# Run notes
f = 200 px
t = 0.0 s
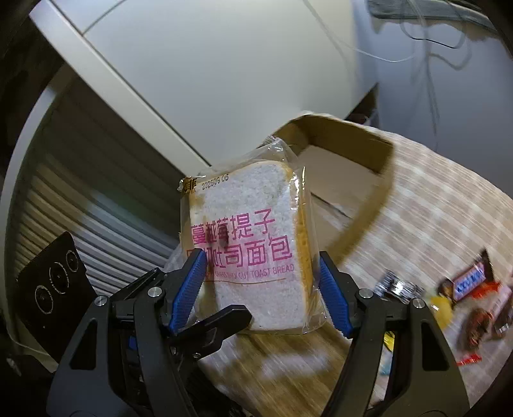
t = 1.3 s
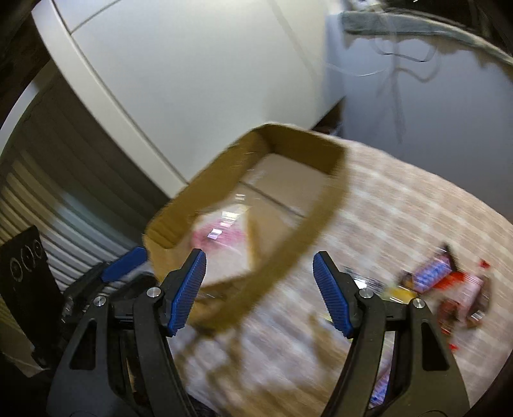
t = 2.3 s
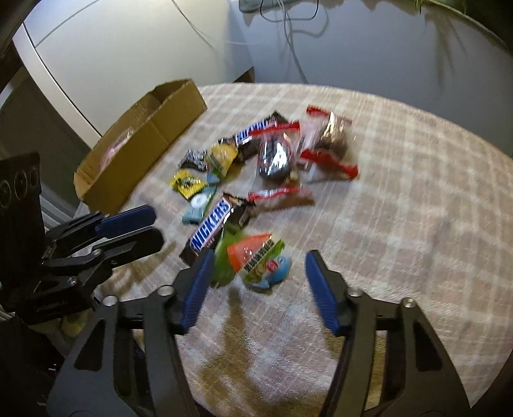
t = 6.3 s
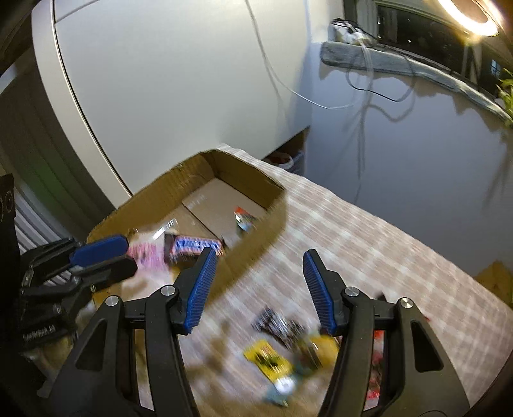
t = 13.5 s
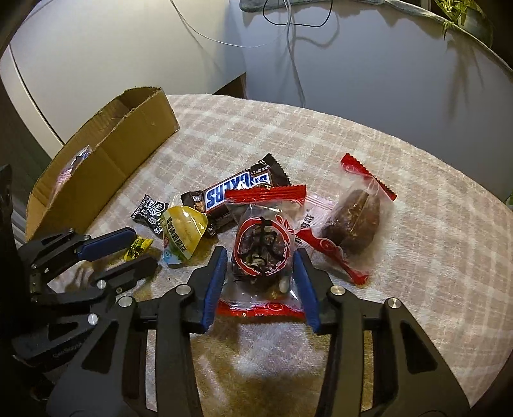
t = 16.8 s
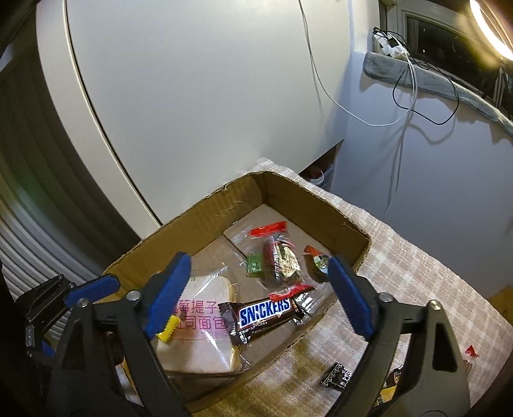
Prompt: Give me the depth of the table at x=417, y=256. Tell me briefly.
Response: Around 194 millimeters.

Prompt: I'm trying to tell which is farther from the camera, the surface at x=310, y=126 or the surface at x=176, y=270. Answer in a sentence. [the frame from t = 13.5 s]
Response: The surface at x=310, y=126 is deeper.

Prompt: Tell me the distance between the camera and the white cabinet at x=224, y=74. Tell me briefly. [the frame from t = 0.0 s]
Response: Approximately 276 millimeters.

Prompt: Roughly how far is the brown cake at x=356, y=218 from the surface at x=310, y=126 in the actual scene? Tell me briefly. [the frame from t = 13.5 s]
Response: Close to 130 millimeters.

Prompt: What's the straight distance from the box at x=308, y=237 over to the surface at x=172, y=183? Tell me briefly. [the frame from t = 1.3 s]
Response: Close to 259 millimeters.

